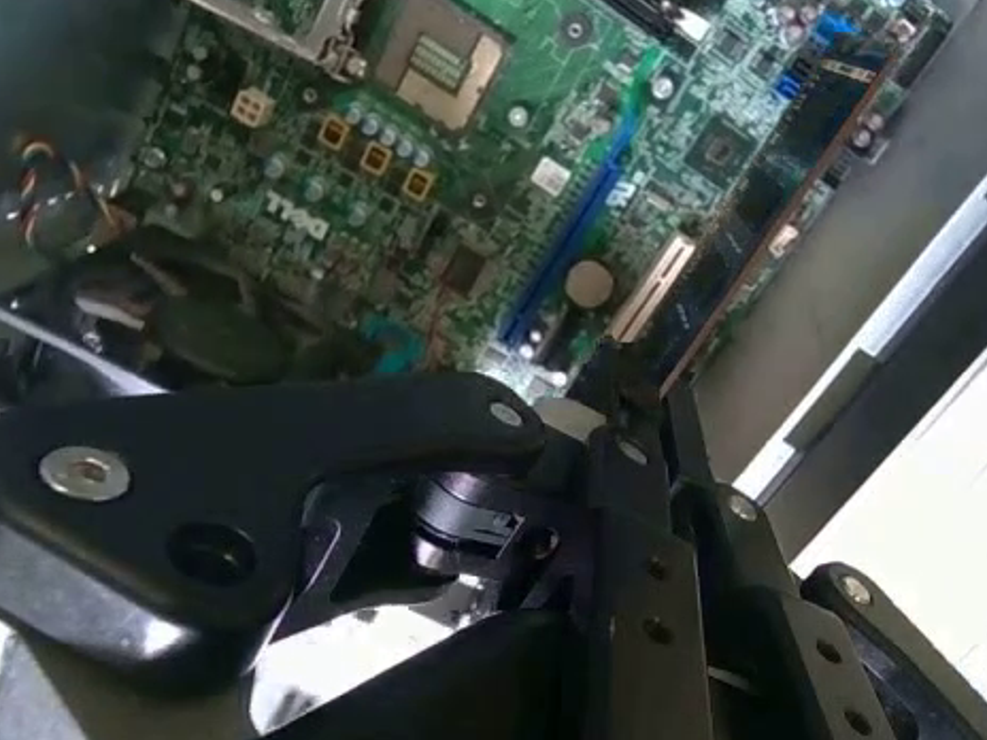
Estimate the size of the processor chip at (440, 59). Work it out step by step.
Real size ≈ 4.2 cm
Endpoints: (389, 24), (486, 91)
Size in pixels = √((486 - 389)² + (91 - 24)²) = 118 px
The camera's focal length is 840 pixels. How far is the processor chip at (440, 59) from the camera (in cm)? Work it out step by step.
Distance from the camera = focal length · real size / size in pixels = 840 · 4.2 / 118 = 29.9 cm
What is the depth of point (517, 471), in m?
0.107
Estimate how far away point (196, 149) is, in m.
0.335
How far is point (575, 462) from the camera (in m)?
0.119
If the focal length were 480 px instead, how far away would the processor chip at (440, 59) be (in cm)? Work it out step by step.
Distance from the camera = focal length · real size / size in pixels = 480 · 4.2 / 118 = 17.1 cm
